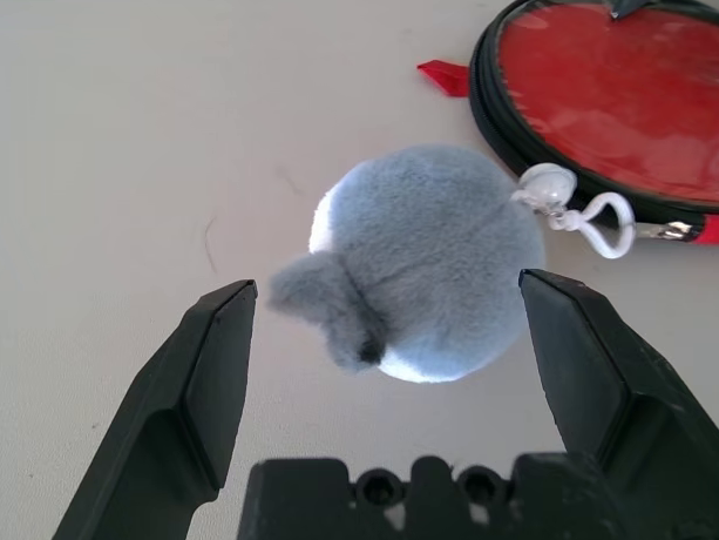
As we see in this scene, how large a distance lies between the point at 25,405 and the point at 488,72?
0.275 m

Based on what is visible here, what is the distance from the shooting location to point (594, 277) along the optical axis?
0.220 meters

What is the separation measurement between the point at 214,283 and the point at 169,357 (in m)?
0.129

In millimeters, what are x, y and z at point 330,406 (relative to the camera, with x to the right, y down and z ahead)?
(-12, 55, 184)

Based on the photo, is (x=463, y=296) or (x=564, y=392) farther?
(x=463, y=296)

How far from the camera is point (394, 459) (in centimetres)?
17.5

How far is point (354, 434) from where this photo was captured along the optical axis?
17.9 centimetres

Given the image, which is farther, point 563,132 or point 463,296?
point 563,132

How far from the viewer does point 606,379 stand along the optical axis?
77mm

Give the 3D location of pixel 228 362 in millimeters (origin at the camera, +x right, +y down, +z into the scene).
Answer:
(-29, 20, 100)

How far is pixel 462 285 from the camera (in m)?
0.135

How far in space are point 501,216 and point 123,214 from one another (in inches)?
7.04

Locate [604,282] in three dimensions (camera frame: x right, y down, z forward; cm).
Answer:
(11.7, 0.6, 21.9)

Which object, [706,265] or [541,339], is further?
[706,265]

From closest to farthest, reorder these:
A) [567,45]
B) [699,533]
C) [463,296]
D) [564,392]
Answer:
[699,533]
[564,392]
[463,296]
[567,45]

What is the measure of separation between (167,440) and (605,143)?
247 mm

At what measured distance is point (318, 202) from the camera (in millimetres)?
235

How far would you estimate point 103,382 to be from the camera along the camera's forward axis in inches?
7.26

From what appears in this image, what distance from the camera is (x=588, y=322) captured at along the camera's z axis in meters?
0.089

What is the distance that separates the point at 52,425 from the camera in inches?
6.88

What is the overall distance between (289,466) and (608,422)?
5.3 cm

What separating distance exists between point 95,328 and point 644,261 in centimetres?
25.6

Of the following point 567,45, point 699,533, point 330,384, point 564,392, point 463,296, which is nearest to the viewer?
point 699,533
